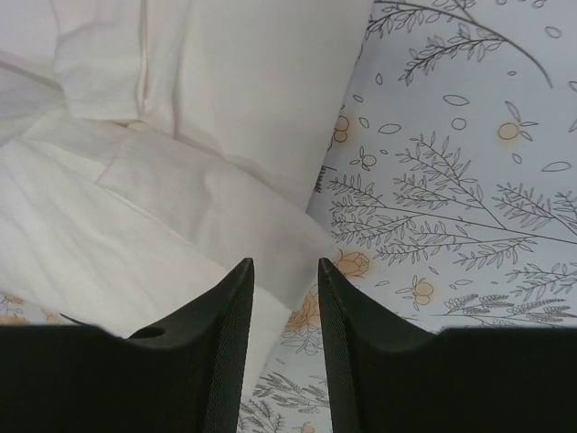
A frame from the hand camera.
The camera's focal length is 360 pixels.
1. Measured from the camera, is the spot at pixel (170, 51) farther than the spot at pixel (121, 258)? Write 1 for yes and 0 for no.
0
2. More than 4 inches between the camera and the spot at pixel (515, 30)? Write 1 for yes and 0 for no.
1
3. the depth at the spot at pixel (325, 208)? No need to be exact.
The spot at pixel (325, 208) has a depth from the camera of 8 inches.
